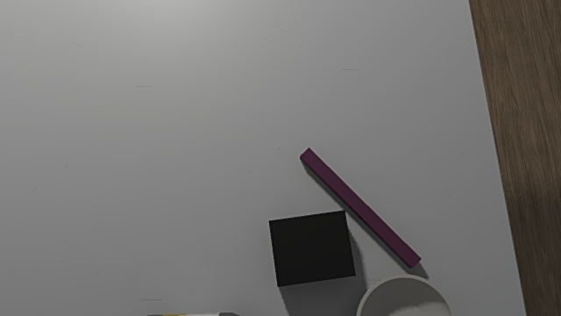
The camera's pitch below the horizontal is 77 deg.
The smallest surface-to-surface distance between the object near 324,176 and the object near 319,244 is 1.0 centimetres.
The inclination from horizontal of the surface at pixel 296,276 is 0 deg.
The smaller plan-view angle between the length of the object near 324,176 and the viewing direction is 42 deg.
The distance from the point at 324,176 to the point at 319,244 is 7.3 centimetres.
